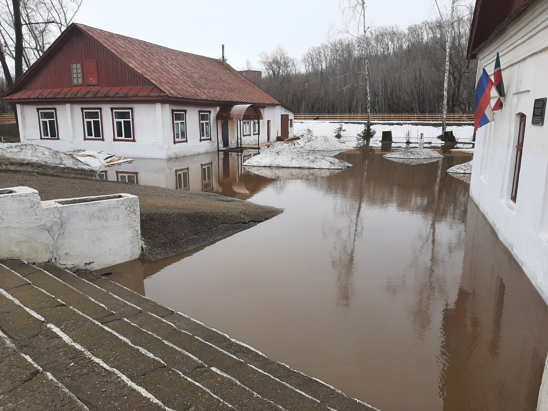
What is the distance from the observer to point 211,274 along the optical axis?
6496 millimetres

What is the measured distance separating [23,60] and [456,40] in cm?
4496

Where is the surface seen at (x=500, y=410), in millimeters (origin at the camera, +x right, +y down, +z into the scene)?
(1936, 1753, 3590)

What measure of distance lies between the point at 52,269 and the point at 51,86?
19.8 m

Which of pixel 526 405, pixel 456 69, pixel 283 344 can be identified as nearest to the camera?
pixel 526 405

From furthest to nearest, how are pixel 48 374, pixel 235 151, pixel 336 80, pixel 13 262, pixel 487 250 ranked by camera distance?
pixel 336 80 → pixel 235 151 → pixel 487 250 → pixel 13 262 → pixel 48 374

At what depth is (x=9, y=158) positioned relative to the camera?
1272cm

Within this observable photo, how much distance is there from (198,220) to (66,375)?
218 inches

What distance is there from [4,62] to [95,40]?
1223 centimetres

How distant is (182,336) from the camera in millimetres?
4273

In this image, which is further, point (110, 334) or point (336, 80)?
point (336, 80)

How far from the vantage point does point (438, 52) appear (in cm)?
4881

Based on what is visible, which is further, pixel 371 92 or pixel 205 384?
pixel 371 92

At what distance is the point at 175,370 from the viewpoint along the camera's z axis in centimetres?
341

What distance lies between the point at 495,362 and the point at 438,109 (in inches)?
1530

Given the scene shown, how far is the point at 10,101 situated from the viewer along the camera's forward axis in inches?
891

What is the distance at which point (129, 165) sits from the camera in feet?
59.1

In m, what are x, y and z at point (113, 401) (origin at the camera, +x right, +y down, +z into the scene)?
(-1.08, 1.31, 2.82)

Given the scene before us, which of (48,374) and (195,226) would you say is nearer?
(48,374)

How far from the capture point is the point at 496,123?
31.0 ft

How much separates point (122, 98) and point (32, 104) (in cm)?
695

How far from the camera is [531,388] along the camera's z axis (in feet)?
12.8

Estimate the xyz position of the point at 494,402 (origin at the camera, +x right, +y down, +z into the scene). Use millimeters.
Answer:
(1942, 1736, 3693)
